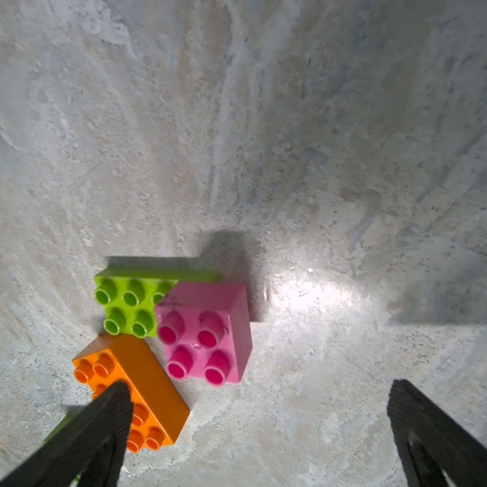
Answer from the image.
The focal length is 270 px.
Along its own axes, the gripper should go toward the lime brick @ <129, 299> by 62 mm to the left and 5 mm up.
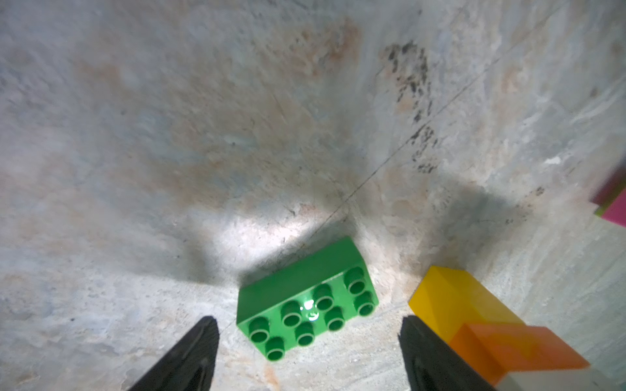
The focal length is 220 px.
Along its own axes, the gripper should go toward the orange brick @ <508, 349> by 83 mm to the right and 5 mm down.
